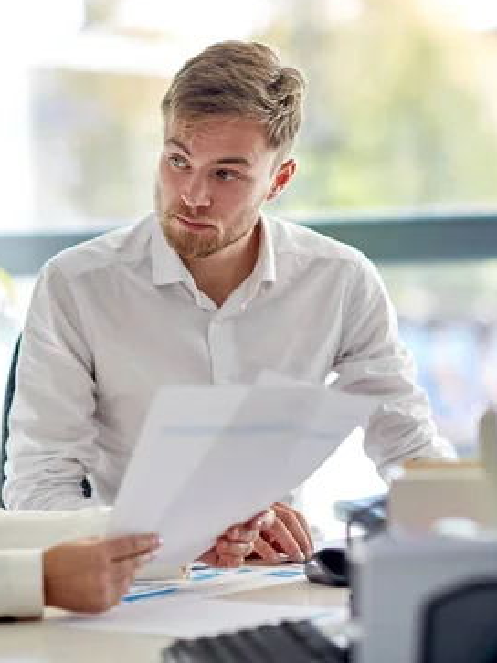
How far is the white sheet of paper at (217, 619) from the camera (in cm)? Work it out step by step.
Edges: (61, 618), (324, 616)
Actual size: about 23.7 cm
Size in pixels = sqrt((324 - 61)^2 + (618 - 616)^2) = 263 px
Focal length: about 2670 px
Distance from the camera = focal length * actual size / size in pixels = 2670 * 23.7 / 263 = 240.6 cm
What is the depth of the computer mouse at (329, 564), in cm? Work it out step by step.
Edges: (304, 567), (349, 567)
Actual size: about 4.3 cm
Size in pixels = 349 - 304 = 45 px
Distance from the camera = focal length * actual size / size in pixels = 2670 * 4.3 / 45 = 255.1 cm
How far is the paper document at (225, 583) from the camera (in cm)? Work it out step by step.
Edges: (133, 586), (304, 573)
Actual size: about 16.7 cm
Size in pixels = sqrt((304 - 133)^2 + (586 - 573)^2) = 171 px
Distance from the camera = focal length * actual size / size in pixels = 2670 * 16.7 / 171 = 260.8 cm
